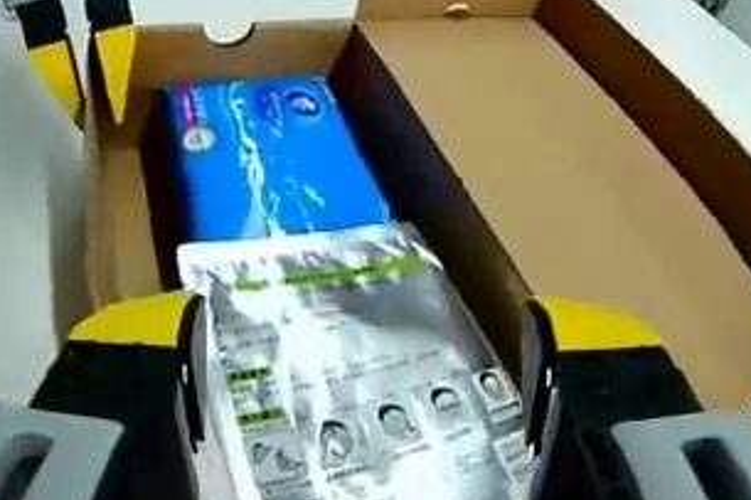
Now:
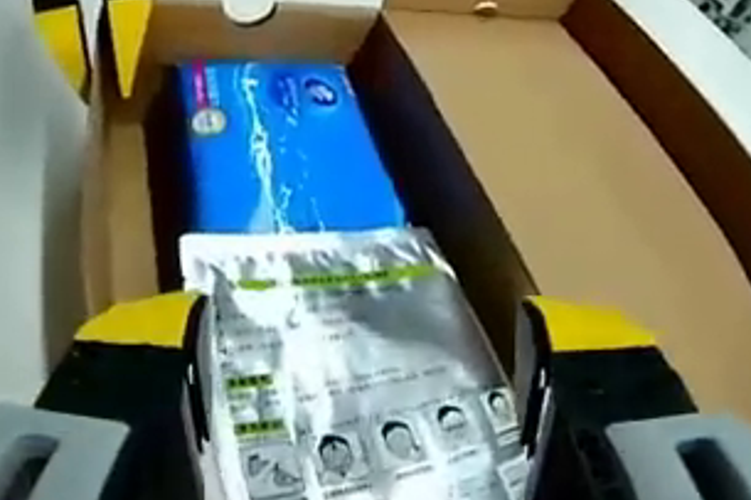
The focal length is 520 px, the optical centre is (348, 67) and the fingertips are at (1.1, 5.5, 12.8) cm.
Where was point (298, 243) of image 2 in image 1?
[289, 245]
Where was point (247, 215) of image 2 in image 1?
[240, 223]
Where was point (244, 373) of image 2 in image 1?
[244, 367]
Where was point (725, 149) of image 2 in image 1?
[705, 128]
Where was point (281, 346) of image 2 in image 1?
[278, 340]
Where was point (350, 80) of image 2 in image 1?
[331, 89]
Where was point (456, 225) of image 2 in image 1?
[439, 218]
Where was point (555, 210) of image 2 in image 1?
[534, 197]
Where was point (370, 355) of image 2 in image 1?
[363, 344]
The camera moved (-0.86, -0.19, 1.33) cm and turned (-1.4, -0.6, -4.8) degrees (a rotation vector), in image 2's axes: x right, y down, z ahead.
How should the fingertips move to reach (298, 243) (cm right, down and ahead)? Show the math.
In image 1: (289, 245)
Lens distortion: too large to triangulate
Estimated depth ≈ 19.5 cm
Right of the camera ≈ -2.0 cm
Down from the camera ≈ 6.9 cm
From the fingertips = (right, down, depth) - fingertips = (-2.0, 6.9, 19.5) - (1.1, 5.5, 12.8) = (-3.1, 1.4, 6.7) cm
Would the fingertips close on that exact spot? no
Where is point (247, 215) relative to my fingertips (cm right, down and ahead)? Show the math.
In image 1: (240, 223)
Lens distortion: too large to triangulate
Estimated depth ≈ 20.1 cm
Right of the camera ≈ -4.1 cm
Down from the camera ≈ 6.0 cm
From the fingertips = (right, down, depth) - fingertips = (-4.1, 6.0, 20.1) - (1.1, 5.5, 12.8) = (-5.2, 0.5, 7.3) cm
Would the fingertips close on that exact spot? no
